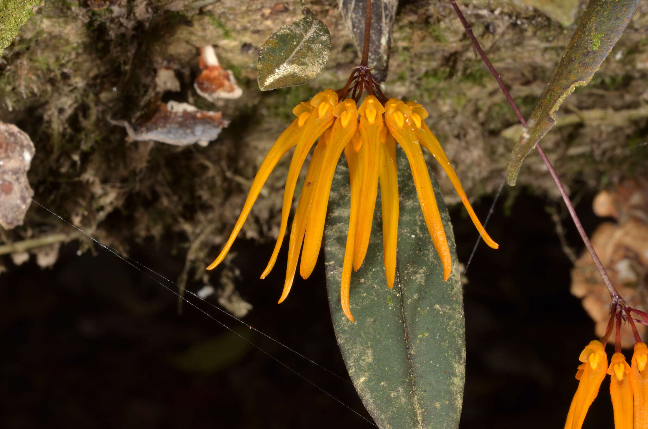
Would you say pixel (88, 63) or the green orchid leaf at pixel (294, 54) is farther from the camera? pixel (88, 63)
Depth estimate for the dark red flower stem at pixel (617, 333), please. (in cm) about 10.3 centimetres
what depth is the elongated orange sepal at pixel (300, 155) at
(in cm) about 9.7 centimetres
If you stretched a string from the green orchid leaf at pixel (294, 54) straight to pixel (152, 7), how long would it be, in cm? about 3.7 centimetres
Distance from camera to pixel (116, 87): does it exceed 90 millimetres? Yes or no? yes
